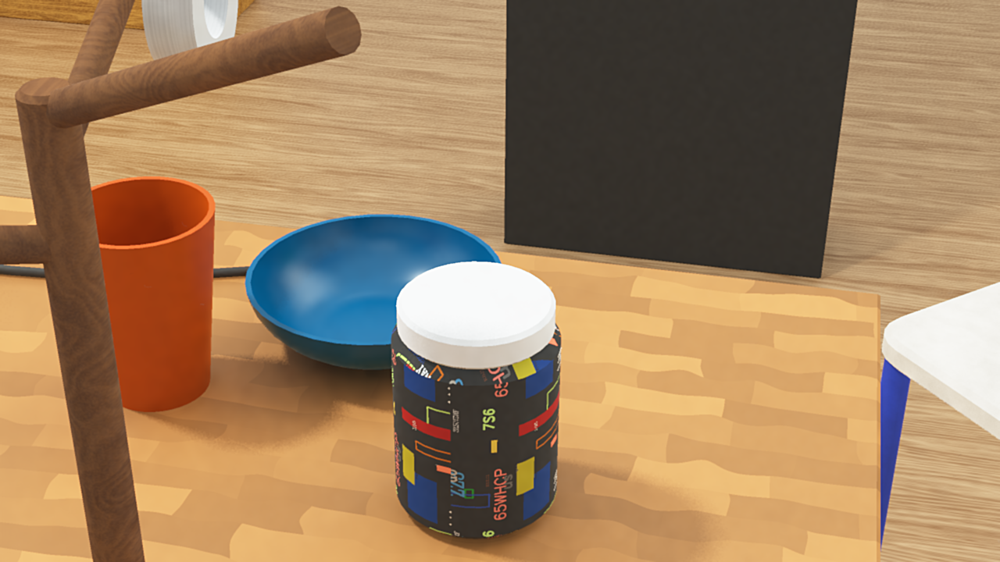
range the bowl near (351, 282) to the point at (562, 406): 6 in
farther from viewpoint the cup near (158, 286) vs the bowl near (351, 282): The bowl
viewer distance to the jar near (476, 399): 26 in
